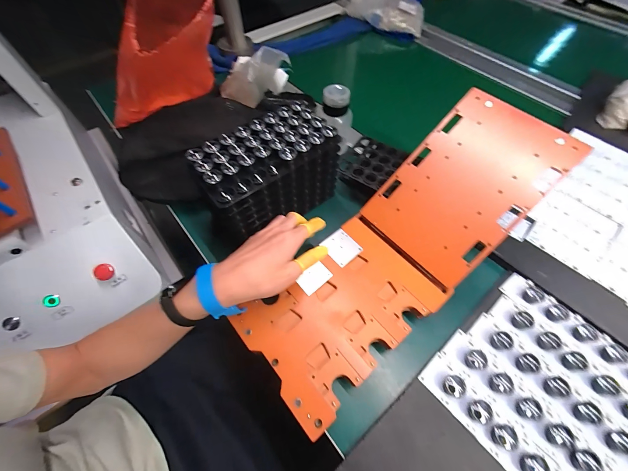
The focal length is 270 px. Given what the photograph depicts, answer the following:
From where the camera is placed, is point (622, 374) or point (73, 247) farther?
point (73, 247)

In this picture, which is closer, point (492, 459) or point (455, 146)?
point (492, 459)

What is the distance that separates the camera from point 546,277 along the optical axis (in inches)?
15.25

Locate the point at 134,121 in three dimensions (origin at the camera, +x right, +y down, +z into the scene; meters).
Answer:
(-0.358, -0.226, 0.535)

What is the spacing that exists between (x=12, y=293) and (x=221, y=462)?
435mm

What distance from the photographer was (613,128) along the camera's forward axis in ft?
1.825

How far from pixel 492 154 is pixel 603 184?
29.0cm

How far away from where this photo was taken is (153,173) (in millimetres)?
481

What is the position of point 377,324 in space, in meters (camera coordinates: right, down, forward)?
(0.079, 0.111, 0.335)

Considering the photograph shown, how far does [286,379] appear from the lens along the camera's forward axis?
0.303 m

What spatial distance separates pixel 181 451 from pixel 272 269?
1.245 feet

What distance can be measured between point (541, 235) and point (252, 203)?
0.440m

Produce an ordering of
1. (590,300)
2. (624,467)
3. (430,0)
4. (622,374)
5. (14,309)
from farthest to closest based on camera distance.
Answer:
(430,0)
(14,309)
(590,300)
(622,374)
(624,467)

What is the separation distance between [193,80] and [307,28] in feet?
1.499

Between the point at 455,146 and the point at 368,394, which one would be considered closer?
the point at 368,394

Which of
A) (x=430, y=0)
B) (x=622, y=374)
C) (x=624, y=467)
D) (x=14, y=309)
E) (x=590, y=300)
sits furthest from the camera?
(x=430, y=0)

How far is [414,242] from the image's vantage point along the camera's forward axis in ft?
1.212

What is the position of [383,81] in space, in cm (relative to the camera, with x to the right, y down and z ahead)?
(22.9, -50.5, 88.0)

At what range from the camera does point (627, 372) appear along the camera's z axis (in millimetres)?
328

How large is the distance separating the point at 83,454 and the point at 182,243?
2.164 feet

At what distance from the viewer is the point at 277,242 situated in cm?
31.4

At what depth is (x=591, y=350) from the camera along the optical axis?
1.116 ft

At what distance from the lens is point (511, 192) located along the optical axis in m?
0.335
